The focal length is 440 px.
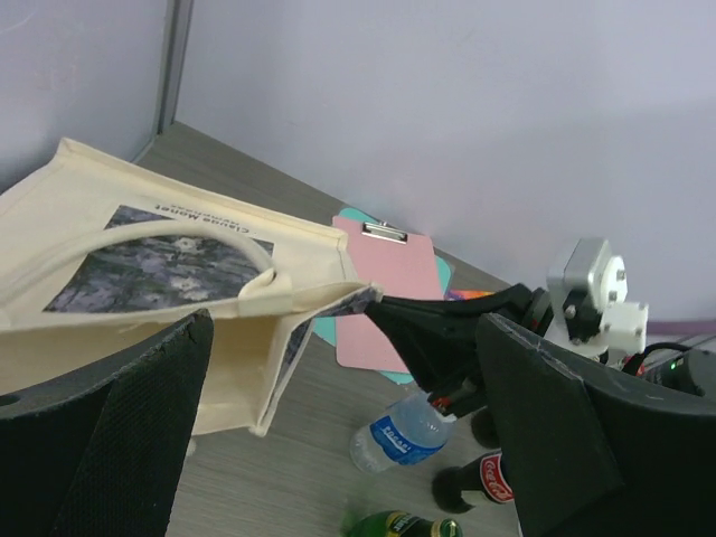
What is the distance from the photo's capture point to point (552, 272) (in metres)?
0.223

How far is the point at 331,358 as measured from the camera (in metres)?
0.669

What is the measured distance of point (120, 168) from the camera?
0.502 metres

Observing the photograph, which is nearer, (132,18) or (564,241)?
(132,18)

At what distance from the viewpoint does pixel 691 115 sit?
2.098 feet

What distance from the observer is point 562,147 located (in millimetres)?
711

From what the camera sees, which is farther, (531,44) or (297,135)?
(297,135)

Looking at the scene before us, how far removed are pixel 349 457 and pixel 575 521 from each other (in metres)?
0.548

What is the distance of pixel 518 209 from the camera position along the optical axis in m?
0.818

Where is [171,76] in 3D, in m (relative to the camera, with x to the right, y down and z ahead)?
(-0.308, -0.319, 0.715)

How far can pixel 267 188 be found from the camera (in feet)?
2.656

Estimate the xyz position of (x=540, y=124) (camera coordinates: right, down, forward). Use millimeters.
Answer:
(288, -231, 691)

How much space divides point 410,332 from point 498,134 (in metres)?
0.517

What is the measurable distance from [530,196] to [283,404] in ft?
1.826

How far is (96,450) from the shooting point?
0.081 m

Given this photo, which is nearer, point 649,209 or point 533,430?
point 533,430

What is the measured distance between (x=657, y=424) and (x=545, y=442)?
0.130ft
